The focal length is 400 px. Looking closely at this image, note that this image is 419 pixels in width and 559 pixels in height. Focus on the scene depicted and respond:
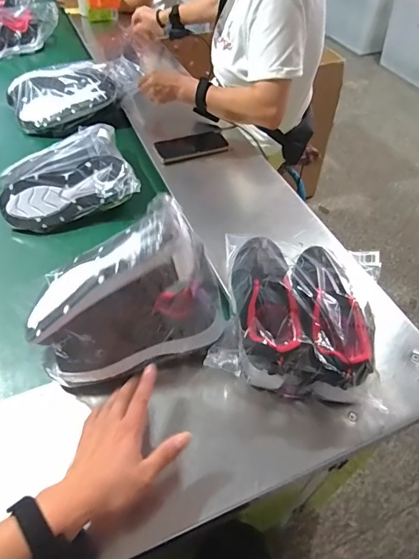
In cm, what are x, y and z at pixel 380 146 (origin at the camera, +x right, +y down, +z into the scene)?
(94.9, -73.4, 223.4)

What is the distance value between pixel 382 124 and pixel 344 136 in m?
0.274

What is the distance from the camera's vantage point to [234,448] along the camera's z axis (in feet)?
1.691

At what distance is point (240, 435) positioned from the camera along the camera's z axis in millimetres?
525

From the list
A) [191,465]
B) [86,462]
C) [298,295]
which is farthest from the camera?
[298,295]

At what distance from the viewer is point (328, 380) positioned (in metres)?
0.506

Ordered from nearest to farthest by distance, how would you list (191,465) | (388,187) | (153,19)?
(191,465) → (153,19) → (388,187)

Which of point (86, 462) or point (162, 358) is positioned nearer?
point (86, 462)

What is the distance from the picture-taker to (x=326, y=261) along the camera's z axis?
2.070 feet

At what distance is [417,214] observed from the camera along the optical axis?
1.843 metres

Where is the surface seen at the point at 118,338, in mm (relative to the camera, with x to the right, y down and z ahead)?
(-125, 80, 552)

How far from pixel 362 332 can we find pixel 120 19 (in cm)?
162.9

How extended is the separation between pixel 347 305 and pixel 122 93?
0.875m

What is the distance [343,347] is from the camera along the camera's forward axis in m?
0.508

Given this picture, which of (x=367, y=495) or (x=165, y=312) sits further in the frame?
(x=367, y=495)

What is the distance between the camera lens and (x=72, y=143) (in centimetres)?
84.9

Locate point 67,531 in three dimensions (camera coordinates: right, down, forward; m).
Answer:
(-0.136, 0.240, 0.385)

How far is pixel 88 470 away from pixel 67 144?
2.195 ft

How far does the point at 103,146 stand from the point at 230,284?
16.41 inches

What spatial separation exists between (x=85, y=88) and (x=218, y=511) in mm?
991

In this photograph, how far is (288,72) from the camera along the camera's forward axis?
2.855 ft

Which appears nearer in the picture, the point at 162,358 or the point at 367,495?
the point at 162,358

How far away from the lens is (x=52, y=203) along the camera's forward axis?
79.6 cm
